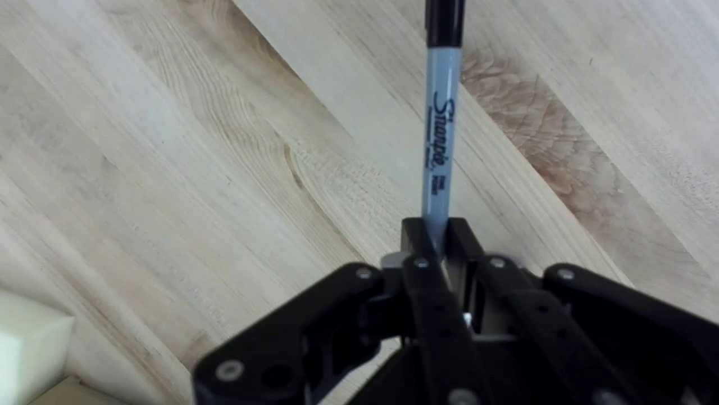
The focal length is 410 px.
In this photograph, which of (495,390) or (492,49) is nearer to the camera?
(495,390)

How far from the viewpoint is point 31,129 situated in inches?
13.93

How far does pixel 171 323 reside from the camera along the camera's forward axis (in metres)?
0.367

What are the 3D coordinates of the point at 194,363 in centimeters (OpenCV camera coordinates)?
(-15.1, 14.4, 37.2)

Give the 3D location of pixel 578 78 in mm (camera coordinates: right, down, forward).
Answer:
(148, -86, 283)

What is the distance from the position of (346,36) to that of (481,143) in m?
0.126

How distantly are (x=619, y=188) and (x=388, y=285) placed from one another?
243 millimetres

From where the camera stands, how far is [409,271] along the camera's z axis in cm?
12.3

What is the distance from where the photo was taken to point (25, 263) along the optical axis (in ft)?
1.247

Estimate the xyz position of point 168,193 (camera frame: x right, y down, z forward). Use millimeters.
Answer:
(-161, -9, 344)

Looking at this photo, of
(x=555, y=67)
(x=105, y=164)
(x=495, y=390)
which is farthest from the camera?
(x=105, y=164)

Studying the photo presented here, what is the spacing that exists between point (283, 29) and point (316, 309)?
26.0 cm

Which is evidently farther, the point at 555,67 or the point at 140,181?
the point at 140,181

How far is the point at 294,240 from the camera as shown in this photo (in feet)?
1.100

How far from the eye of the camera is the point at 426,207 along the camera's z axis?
160 millimetres

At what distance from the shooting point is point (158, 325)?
37.0 cm

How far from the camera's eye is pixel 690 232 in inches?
11.41

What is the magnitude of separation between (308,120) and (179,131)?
10.8cm

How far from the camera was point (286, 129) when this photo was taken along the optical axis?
12.59 inches

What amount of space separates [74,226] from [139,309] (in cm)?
9.2

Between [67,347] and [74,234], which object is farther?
[67,347]

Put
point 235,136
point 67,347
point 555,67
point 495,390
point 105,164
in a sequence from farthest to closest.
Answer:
point 67,347, point 105,164, point 235,136, point 555,67, point 495,390

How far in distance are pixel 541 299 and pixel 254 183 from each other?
0.268 metres
